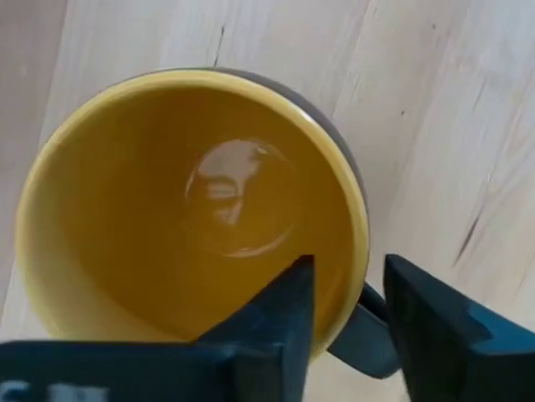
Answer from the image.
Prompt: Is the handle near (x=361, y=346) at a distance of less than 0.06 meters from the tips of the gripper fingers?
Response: Yes.

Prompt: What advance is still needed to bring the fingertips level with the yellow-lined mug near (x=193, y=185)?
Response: About 5.2 centimeters.

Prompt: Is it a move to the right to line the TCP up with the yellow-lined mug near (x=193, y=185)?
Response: No.

